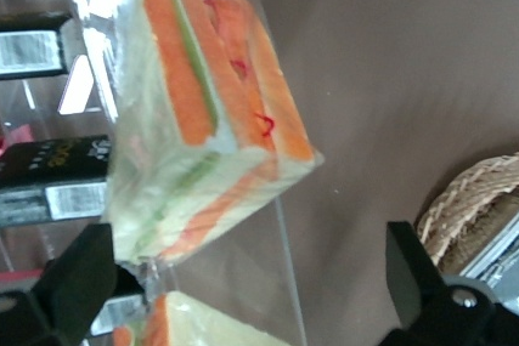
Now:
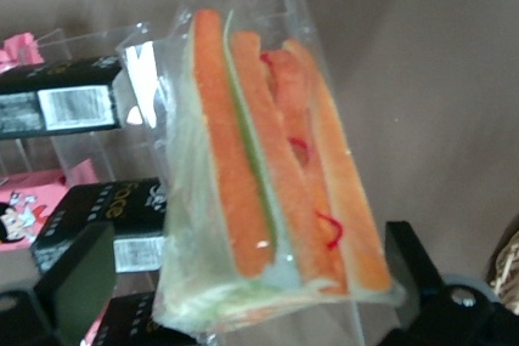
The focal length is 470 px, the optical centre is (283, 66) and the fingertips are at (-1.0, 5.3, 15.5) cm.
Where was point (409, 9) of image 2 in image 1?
out of view
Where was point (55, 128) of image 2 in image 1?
[0, 72]
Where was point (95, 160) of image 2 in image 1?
[33, 126]
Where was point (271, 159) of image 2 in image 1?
[214, 69]
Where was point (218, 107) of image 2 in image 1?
[166, 30]
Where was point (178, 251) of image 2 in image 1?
[126, 155]
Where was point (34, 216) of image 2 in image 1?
out of view
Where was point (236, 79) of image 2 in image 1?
[183, 11]
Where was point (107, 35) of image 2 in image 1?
out of view
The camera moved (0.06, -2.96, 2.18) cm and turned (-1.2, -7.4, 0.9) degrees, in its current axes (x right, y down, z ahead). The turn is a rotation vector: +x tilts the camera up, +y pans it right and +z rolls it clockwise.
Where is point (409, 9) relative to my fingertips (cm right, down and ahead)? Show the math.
Same point in image 1: out of view, so can't triangulate
Depth ≈ 35.1 cm
Right of the camera = (x − centre x) × depth ÷ focal length = (409 − 283) × 35.1 ÷ 470 = 9.4 cm
Down from the camera = (y − centre y) × depth ÷ focal length = (9 − 66) × 35.1 ÷ 470 = -4.3 cm
Offset = (right, down, depth) − fingertips = (9.4, -4.3, 35.1) − (-1.0, 5.3, 15.5) = (10.4, -9.6, 19.6) cm
If I closed now, would that point be between the fingertips? no
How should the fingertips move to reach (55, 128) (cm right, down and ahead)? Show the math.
Same point in image 1: (0, 72)
Lens distortion: small
Corrected for the turn = (0, 72) rotated by (1.2, 7.4, -0.9) degrees = (77, 66)
Disparity in y = 66 − 128 = -62 px
Pixels from centre = 66 − 66 = 0 px
Depth = (focal length × move down − pixels from centre × move ahead) ÷ disparity = (470 × (-2.96) − 0 × 2.18) ÷ (-62) = (-1391.2 − 0) ÷ (-62) = -1391.2 ÷ (-62) = 22.4 cm
Right of the camera = (x − centre x) × depth ÷ focal length = (55 − 283) × 22.4 ÷ 470 = -10.9 cm
Down from the camera = (y − centre y) × depth ÷ focal length = (128 − 66) × 22.4 ÷ 470 = 3.0 cm
Offset = (right, down, depth) − fingertips = (-10.9, 3.0, 22.4) − (-1.0, 5.3, 15.5) = (-9.9, -2.3, 6.9) cm
If I closed now, would that point be between the fingertips? no
